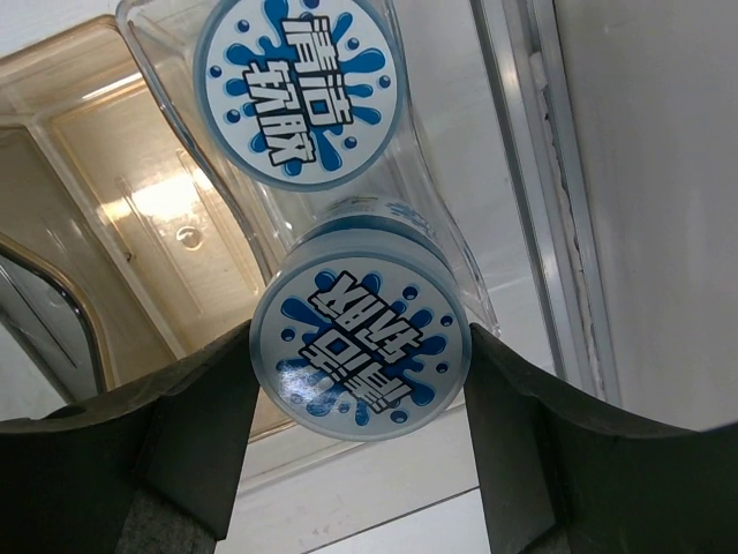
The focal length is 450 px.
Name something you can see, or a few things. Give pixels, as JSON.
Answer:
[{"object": "clear tray", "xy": [458, 256]}]

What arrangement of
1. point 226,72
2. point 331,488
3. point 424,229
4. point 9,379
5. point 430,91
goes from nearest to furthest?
point 226,72 → point 424,229 → point 430,91 → point 9,379 → point 331,488

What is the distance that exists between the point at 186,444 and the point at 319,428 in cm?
5.3

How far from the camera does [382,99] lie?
5.61 inches

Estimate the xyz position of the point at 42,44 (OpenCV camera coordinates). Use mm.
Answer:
(-101, -69, 134)

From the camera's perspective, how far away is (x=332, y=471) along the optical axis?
28.4 cm

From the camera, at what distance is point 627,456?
48 millimetres

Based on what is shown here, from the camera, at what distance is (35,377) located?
240 mm

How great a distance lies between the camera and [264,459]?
0.902ft

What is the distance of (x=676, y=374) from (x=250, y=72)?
31.2 centimetres

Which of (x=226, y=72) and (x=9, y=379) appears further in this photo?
(x=9, y=379)

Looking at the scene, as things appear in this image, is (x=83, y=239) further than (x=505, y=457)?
Yes

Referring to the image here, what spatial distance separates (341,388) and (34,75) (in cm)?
14.4

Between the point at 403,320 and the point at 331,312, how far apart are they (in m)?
0.020

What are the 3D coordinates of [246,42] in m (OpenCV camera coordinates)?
(-0.039, -0.068, 0.131)

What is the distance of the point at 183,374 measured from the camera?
96 mm

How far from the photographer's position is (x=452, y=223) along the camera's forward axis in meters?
0.238

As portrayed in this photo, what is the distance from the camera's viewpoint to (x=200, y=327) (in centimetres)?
24.0
